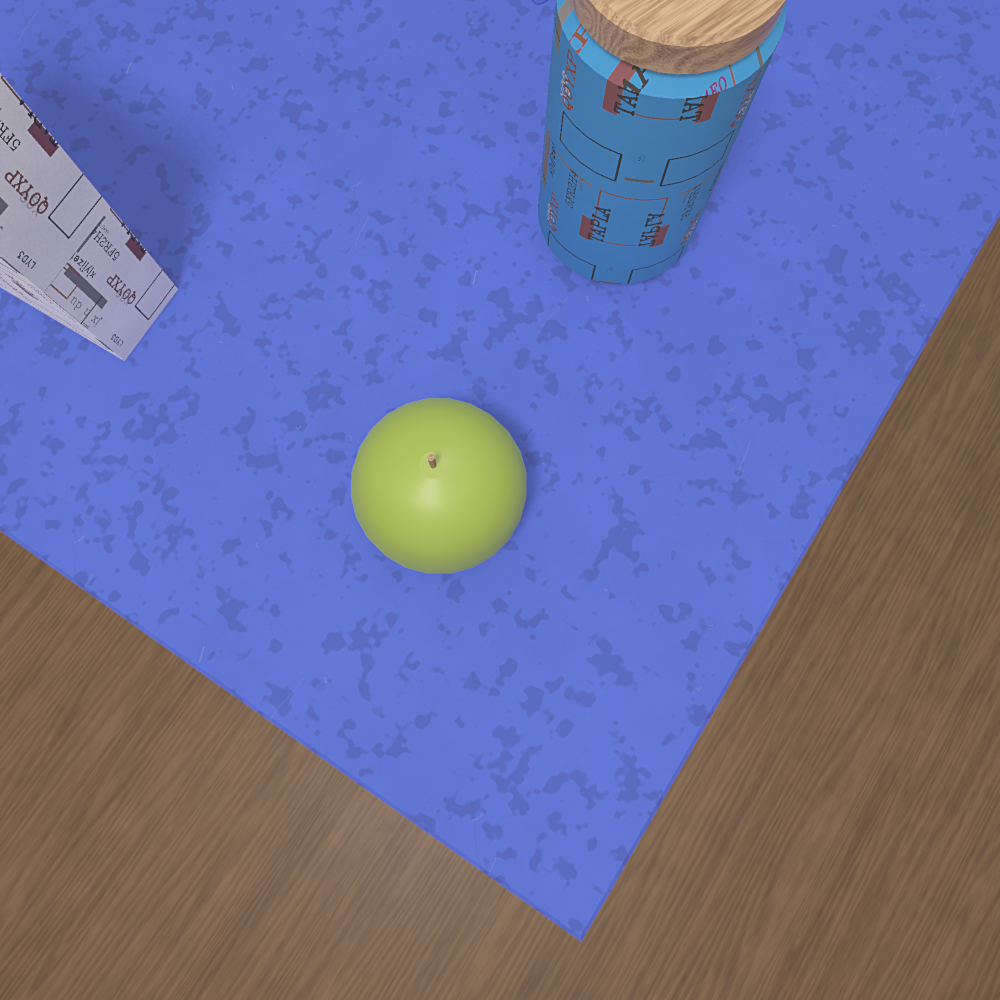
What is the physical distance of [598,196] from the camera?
1.022 ft

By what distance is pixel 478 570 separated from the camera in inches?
13.71

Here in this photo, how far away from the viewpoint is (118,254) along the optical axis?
0.328 meters

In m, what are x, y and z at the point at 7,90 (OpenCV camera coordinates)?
(-0.153, -0.127, 0.247)

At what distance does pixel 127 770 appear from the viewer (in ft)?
3.869

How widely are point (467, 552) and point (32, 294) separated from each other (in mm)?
211

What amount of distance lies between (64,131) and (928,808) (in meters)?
1.313

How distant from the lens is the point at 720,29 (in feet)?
0.770

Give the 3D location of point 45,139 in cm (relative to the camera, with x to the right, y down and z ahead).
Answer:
(-15.3, -12.1, 26.8)

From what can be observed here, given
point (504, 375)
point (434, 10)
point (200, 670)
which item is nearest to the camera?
point (200, 670)

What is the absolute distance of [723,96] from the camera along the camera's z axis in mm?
257

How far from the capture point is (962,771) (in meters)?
1.182

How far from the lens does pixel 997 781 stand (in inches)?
46.44

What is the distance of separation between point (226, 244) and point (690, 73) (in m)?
0.234

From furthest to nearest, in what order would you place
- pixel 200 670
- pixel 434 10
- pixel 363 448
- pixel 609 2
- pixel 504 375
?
pixel 434 10 → pixel 504 375 → pixel 200 670 → pixel 363 448 → pixel 609 2

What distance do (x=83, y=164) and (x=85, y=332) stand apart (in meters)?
0.103

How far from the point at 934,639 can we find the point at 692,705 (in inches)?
42.23

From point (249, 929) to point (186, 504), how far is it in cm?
101.2

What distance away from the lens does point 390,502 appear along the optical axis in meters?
0.293

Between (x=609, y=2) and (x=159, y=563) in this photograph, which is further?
(x=159, y=563)

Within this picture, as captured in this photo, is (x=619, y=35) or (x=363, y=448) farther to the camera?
(x=363, y=448)

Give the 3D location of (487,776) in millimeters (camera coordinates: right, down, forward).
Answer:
(-5, 114, 330)

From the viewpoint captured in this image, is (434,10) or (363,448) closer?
(363,448)
